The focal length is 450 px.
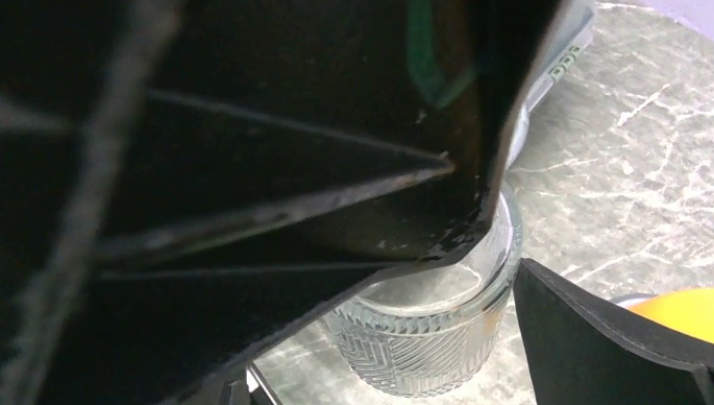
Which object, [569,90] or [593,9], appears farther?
[569,90]

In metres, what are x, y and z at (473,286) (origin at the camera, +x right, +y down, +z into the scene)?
(0.033, 0.023, 0.123)

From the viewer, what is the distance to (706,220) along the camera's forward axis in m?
0.444

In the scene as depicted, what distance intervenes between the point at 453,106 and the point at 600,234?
464mm

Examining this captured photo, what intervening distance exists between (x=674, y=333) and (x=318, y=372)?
363 millimetres

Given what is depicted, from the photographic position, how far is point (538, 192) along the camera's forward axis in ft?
1.576

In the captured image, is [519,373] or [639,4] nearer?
[519,373]

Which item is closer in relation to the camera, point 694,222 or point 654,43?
point 694,222

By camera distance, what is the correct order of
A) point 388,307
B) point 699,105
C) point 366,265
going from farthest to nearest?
point 699,105, point 388,307, point 366,265

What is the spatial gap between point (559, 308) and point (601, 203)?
42.4cm

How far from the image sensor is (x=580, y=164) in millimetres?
495

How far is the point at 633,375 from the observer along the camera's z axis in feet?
0.228

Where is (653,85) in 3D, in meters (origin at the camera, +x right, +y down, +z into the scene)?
(0.378, -0.150, 0.546)

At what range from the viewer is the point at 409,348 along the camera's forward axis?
0.129 metres

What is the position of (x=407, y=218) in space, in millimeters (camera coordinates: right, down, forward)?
(8, 2, 67)

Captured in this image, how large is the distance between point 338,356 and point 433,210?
372 mm

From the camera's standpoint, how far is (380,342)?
0.424ft

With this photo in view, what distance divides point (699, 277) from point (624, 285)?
0.077 metres

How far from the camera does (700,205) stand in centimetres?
45.3

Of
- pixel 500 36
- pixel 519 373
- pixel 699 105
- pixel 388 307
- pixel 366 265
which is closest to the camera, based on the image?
pixel 500 36

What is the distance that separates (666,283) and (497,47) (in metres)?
0.475

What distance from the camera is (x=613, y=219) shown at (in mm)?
455

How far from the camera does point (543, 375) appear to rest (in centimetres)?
11.3
